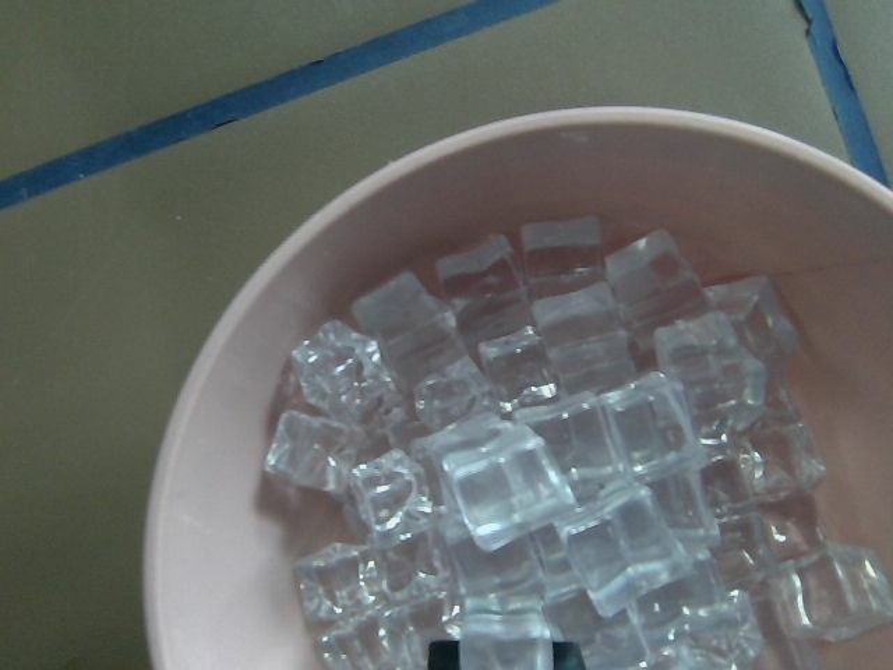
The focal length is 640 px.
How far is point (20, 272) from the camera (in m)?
0.235
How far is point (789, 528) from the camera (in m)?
0.182
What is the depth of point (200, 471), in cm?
14.9
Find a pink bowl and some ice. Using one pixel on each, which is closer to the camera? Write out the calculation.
Pink bowl: pixel (751, 201), depth: about 15.5 cm
Ice: pixel (314, 450), depth: about 18.1 cm
Depths: 15.5 < 18.1
Answer: pink bowl
